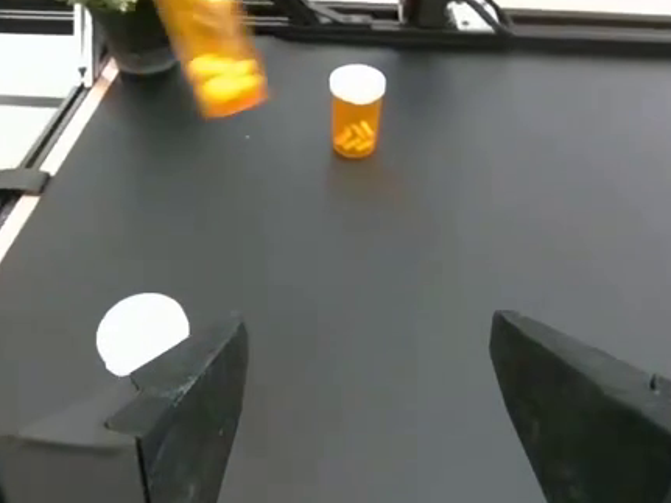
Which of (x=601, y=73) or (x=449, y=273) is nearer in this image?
(x=449, y=273)

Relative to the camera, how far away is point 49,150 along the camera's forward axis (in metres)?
0.449

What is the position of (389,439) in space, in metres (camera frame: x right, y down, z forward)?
(0.031, 0.107, 0.290)

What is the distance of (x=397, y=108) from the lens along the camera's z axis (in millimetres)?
505

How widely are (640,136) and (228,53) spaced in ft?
1.471

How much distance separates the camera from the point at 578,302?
35.7 centimetres

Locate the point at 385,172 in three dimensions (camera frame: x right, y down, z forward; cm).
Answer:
(4.3, -6.9, 44.2)

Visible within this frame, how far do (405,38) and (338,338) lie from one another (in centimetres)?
40.3

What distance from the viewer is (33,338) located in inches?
12.72

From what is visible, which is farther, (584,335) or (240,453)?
(584,335)

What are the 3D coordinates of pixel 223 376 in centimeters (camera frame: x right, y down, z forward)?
(-1.9, 2.1, 8.6)

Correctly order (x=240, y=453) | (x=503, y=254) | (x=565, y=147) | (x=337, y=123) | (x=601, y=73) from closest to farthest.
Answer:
(x=240, y=453) < (x=503, y=254) < (x=337, y=123) < (x=565, y=147) < (x=601, y=73)

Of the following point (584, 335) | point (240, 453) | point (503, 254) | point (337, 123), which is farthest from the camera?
point (337, 123)

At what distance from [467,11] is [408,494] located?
1.772 feet

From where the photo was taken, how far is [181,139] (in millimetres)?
463

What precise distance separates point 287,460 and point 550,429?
22.3 cm

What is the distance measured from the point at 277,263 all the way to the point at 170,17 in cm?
21.6

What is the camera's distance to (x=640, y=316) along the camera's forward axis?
0.351 metres

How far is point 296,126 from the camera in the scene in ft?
1.577

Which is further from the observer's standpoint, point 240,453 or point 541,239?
point 541,239

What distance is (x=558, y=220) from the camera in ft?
1.343

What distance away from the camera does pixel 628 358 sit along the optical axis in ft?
1.078

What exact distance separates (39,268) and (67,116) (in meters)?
0.196
